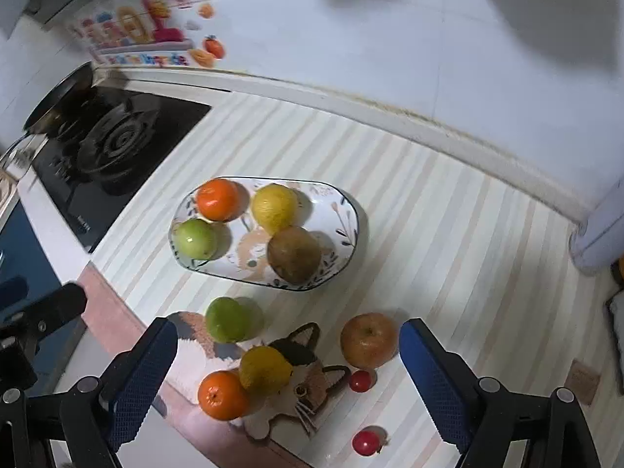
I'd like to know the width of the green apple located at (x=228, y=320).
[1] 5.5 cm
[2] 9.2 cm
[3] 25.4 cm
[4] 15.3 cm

1

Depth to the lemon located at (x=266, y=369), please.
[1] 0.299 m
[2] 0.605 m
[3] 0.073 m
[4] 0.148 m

1

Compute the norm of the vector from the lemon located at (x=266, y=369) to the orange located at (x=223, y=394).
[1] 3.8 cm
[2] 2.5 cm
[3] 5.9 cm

3

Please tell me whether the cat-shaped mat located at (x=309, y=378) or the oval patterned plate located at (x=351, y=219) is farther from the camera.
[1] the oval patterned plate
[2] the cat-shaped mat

1

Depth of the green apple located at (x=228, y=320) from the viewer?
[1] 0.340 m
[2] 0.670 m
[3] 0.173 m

1

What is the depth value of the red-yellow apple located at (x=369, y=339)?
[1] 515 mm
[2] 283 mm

2

